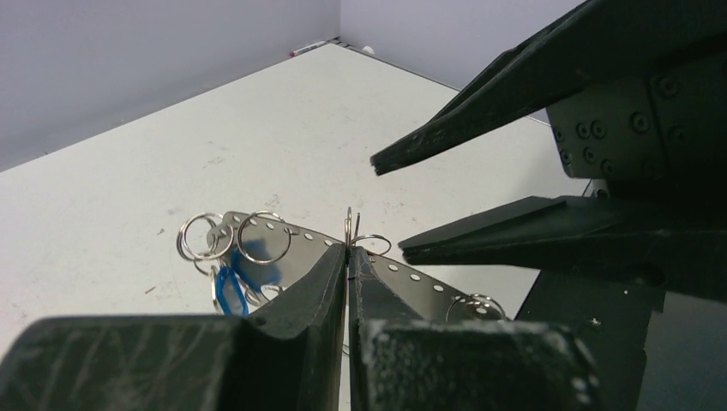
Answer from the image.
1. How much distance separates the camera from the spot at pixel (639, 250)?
Estimated at 9.9 centimetres.
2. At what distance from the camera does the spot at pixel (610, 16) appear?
8.6 centimetres from the camera.
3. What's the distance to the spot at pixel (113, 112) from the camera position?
67.3 centimetres or so.
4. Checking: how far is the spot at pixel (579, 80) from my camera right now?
The spot at pixel (579, 80) sits about 9.7 centimetres away.
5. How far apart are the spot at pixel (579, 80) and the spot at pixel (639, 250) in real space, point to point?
Approximately 4.9 centimetres.
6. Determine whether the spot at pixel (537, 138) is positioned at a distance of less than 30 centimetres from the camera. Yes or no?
no
